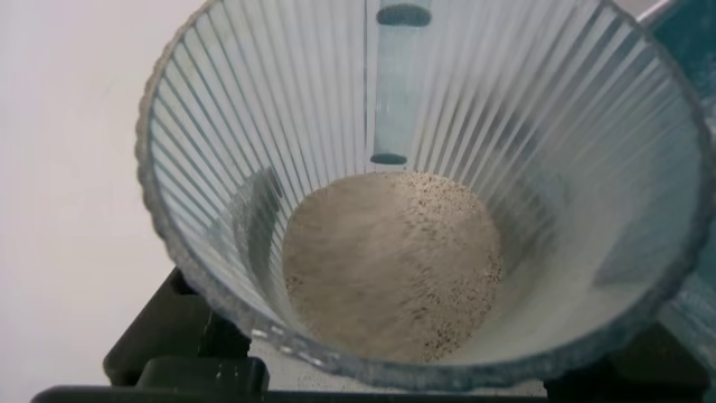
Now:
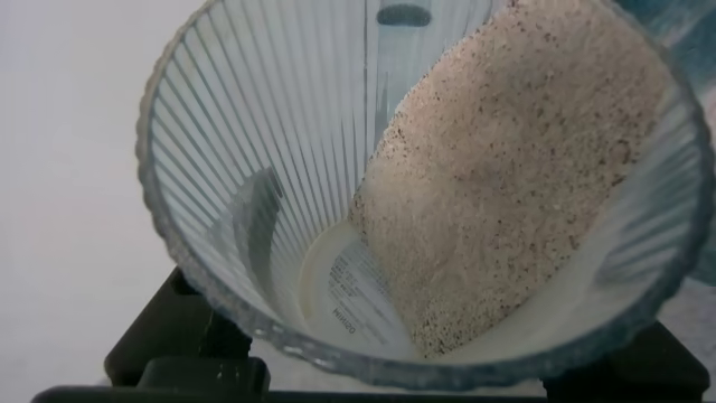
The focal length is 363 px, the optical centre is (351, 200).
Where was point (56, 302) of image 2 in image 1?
[57, 336]
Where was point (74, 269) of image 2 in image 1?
[73, 308]
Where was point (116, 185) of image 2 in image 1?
[111, 236]
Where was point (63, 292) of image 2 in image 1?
[63, 327]
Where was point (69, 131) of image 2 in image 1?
[62, 187]
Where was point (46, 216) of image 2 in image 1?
[42, 263]
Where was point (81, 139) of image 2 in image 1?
[73, 195]
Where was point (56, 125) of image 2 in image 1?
[49, 182]
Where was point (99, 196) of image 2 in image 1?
[94, 246]
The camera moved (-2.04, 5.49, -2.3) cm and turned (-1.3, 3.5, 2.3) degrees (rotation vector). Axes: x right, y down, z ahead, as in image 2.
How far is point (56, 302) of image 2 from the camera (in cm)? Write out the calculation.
In image 1: (57, 336)
Lens distortion: small
Corrected for the turn = (57, 336) rotated by (1.3, -3.5, -2.3) degrees = (27, 346)
Parallax in y = 346 - 302 = 44 px
Pixels from centre = 346 - 200 = 146 px
Depth = (focal length * move down - pixels from centre * move ahead) / parallax = (363 * 5.49 - 146 * (-2.3)) / 44 = (1992.87 - (-335.8)) / 44 = 2328.67 / 44 = 52.9 cm
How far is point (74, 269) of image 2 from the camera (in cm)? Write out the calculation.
In image 1: (73, 308)
Lens distortion: small
Corrected for the turn = (73, 308) rotated by (1.3, -3.5, -2.3) degrees = (43, 316)
Parallax in y = 316 - 269 = 47 px
Pixels from centre = 316 - 200 = 116 px
Depth = (focal length * move down - pixels from centre * move ahead) / parallax = (363 * 5.49 - 116 * (-2.3)) / 47 = (1992.87 - (-266.8)) / 47 = 2259.67 / 47 = 48.1 cm
